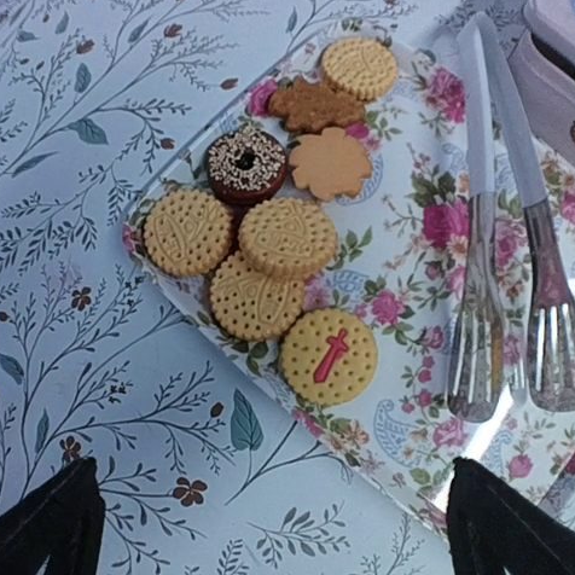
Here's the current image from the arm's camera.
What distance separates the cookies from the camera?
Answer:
About 7.8 in.
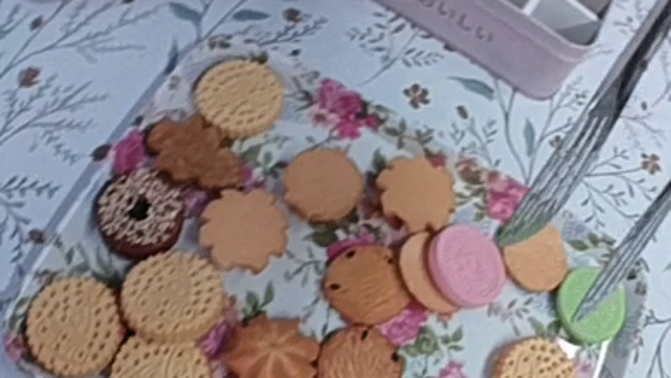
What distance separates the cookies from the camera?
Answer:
About 11.2 in.
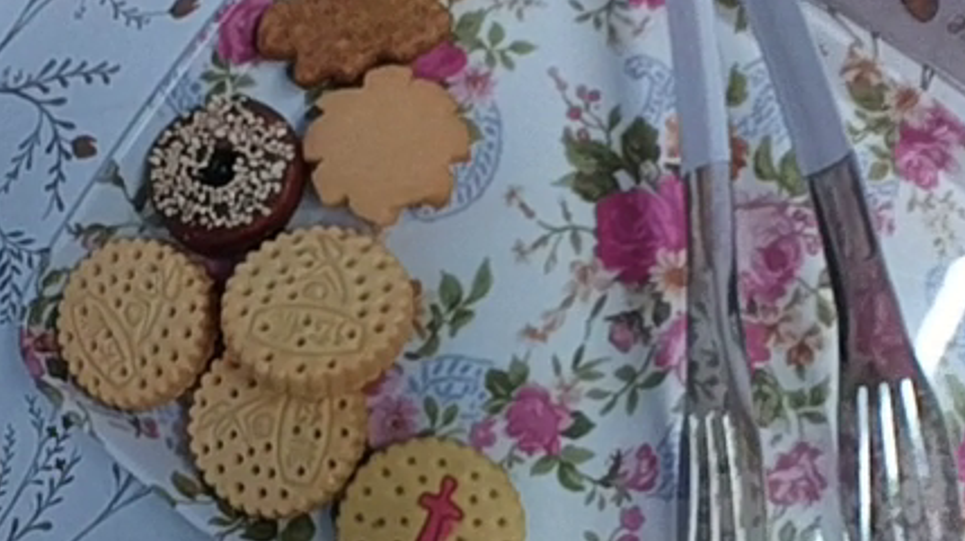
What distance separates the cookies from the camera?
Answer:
About 7.2 in.
